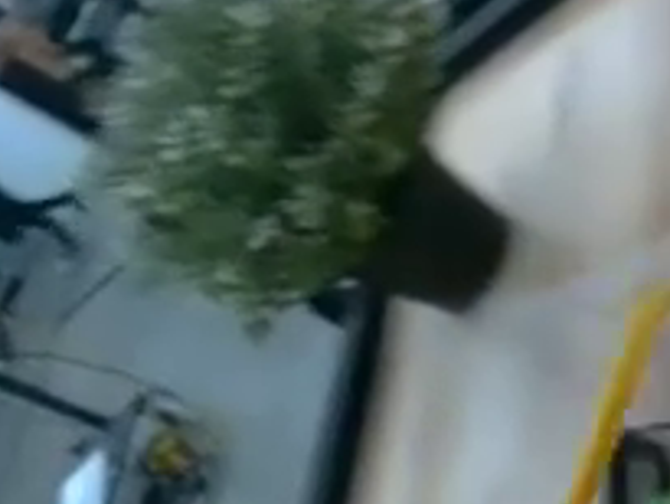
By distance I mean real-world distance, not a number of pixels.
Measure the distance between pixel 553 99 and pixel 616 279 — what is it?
16.4 cm

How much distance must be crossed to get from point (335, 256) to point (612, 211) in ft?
0.454

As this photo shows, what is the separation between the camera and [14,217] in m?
5.181

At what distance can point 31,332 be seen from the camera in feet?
15.944

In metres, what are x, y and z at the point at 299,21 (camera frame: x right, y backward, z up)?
(-0.014, -0.498, 0.102)

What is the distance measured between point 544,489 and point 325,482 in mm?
179

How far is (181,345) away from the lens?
3805 millimetres

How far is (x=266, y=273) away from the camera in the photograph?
50.1 centimetres

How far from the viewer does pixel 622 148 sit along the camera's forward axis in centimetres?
52.9

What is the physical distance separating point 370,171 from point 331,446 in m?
0.194

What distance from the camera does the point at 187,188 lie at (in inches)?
19.61

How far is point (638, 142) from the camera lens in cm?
52.1

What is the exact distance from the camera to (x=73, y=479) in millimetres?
3686

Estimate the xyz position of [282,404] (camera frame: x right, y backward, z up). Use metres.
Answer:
(-0.135, -2.896, -0.416)

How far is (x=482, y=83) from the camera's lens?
70.8cm

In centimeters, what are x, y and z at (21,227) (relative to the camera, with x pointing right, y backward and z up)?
(-143.0, -518.6, 9.6)
